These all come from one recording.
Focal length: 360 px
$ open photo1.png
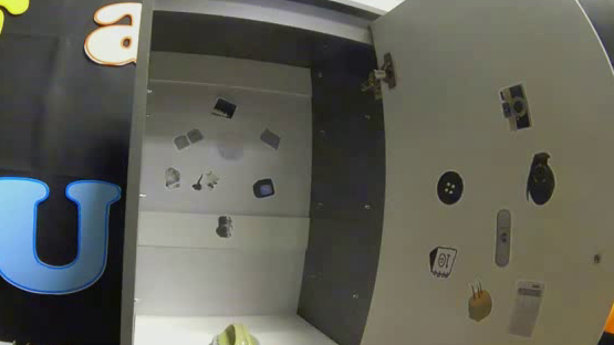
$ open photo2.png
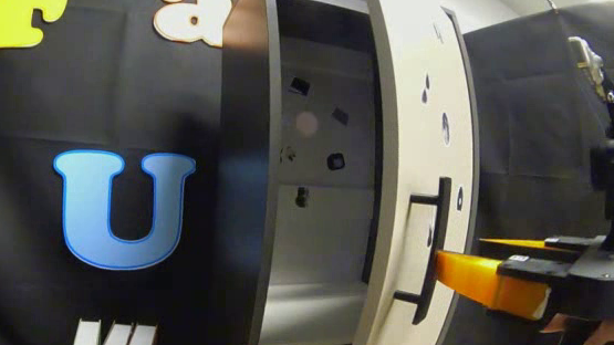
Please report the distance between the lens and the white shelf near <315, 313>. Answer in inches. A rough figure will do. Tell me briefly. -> It's roughly 24 inches from the lens.
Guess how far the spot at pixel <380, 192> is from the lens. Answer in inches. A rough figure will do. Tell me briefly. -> Around 34 inches.
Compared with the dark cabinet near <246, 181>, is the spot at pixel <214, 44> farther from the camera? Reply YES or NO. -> YES
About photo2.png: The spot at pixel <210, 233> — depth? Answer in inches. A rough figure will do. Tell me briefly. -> Estimated at 32 inches.
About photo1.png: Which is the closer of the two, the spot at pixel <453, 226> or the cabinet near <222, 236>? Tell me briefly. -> Going with the spot at pixel <453, 226>.
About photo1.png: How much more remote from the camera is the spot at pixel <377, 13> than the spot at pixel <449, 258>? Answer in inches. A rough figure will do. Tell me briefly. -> By about 6 inches.
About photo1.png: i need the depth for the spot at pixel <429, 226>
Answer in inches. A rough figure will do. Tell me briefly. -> Its depth is about 17 inches.
